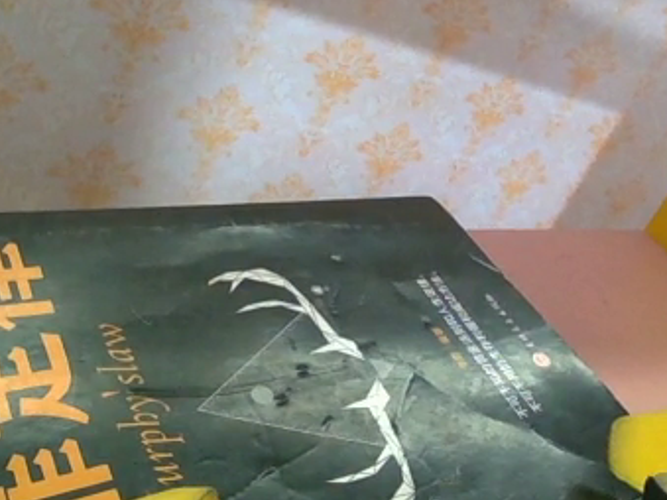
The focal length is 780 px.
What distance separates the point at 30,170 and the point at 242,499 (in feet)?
1.35

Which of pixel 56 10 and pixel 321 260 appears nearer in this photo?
pixel 321 260

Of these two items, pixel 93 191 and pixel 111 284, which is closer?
pixel 111 284

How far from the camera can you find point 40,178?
541 millimetres

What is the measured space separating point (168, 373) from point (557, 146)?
55.6 cm

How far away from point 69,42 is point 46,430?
1.194ft

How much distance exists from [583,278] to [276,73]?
0.833 ft

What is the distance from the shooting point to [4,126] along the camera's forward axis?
50.8cm

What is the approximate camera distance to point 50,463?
16.9cm

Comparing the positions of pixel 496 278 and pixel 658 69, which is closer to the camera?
pixel 496 278

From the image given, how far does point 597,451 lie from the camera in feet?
0.74

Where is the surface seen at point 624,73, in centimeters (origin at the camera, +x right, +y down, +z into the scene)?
(25.5, -15.5, 64.9)

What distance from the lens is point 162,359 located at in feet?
0.65

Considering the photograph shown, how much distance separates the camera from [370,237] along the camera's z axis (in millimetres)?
264

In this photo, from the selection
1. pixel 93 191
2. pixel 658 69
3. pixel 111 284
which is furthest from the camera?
pixel 658 69

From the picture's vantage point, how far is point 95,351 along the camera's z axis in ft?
0.64

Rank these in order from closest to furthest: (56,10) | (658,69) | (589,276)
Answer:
(589,276) < (56,10) < (658,69)

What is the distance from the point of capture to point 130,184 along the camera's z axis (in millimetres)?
566

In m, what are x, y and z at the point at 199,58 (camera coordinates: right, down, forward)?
(-0.086, -0.126, 0.518)

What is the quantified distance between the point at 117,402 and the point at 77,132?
1.240ft

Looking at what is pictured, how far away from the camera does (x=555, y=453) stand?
0.22 m

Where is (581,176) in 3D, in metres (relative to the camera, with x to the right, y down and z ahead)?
(0.238, -0.071, 0.719)

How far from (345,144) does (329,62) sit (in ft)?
0.24
